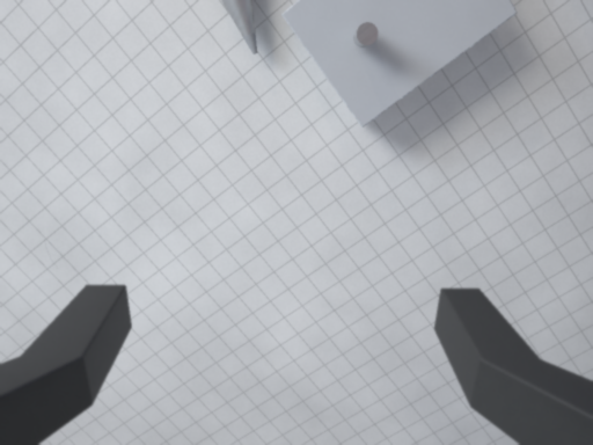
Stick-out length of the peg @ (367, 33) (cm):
2
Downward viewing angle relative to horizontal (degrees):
72
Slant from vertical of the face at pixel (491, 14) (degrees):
90
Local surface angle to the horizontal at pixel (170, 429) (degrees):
0
